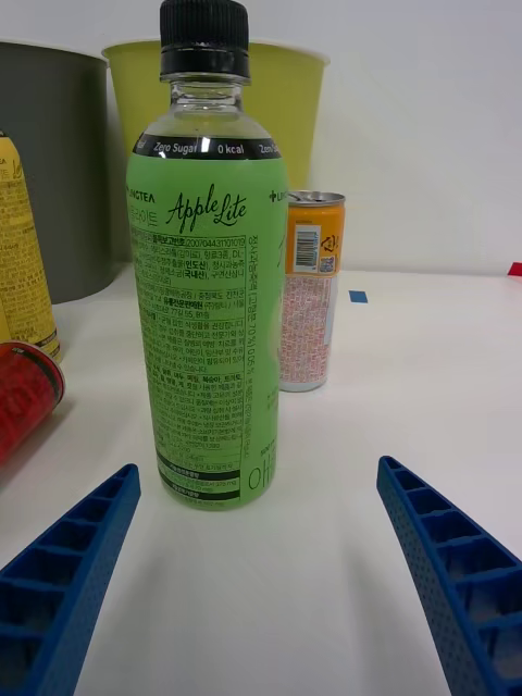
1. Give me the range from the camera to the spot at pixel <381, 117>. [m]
around 0.495 meters
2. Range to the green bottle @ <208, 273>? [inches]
around 6.0 inches
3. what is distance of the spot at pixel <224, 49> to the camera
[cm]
around 13.7 centimeters
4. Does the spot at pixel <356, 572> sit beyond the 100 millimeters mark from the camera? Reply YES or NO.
YES
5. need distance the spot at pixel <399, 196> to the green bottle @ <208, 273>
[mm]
around 462 millimeters
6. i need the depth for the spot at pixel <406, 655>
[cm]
around 15.6 centimeters
